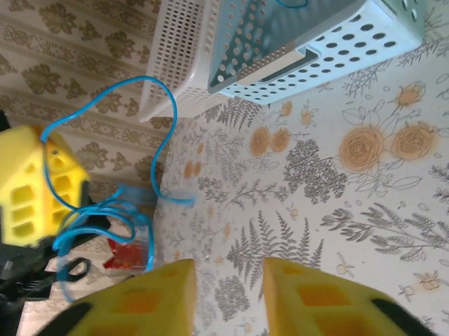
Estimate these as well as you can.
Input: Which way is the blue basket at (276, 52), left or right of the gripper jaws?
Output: Right, I think.
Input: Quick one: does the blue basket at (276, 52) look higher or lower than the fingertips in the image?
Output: In the image, the blue basket at (276, 52) appears higher than the fingertips.
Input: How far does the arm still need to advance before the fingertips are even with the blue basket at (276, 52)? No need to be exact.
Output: It's 18 cm.
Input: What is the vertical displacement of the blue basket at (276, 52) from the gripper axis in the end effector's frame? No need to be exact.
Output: That's 6 cm up, gripper frame.
